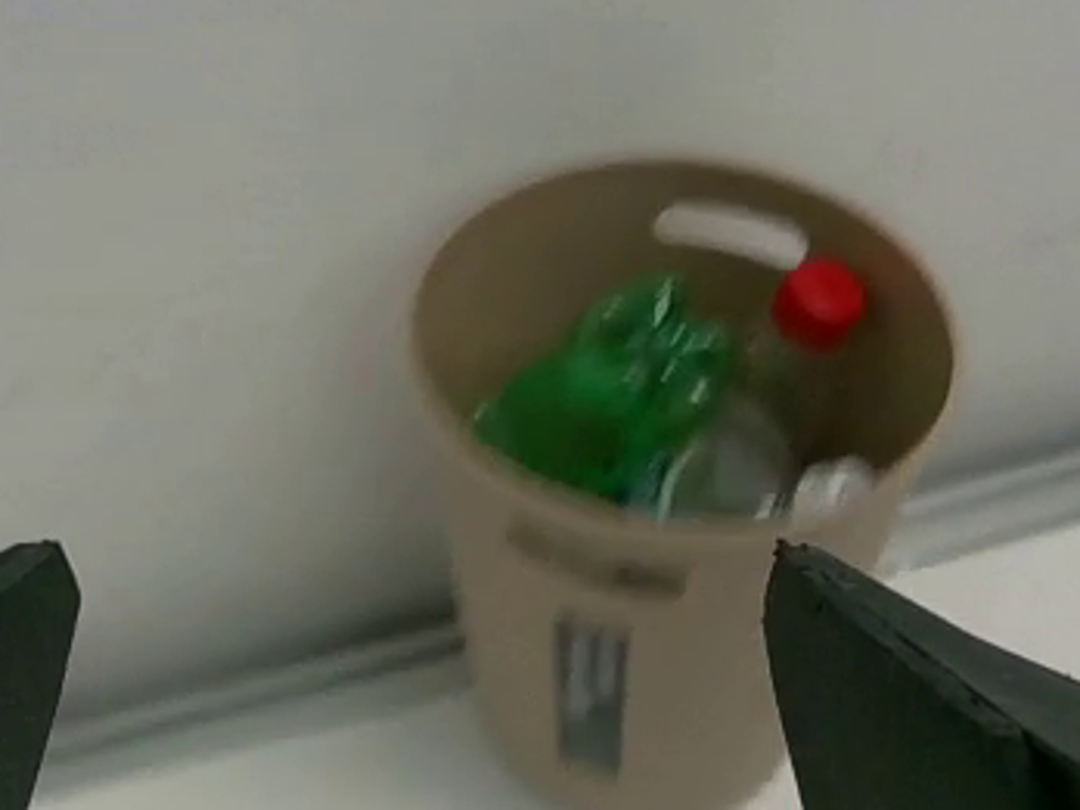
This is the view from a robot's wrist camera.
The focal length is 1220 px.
Which would a vertical shutter slit moving right-to-left across the frame expose last, the red cap at 817,302 or the green bottle at 640,373? The green bottle
To stop the red cap at 817,302 from being pushed sideways into the green bottle at 640,373, which side of the red cap at 817,302 should a stopper go on, right or left, as the camera sees it? Left
